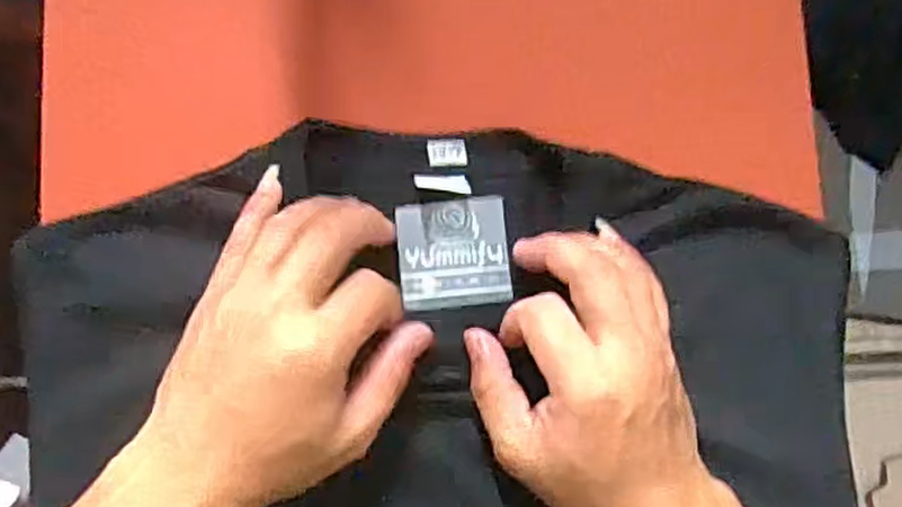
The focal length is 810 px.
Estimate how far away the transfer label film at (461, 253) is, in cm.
40.3
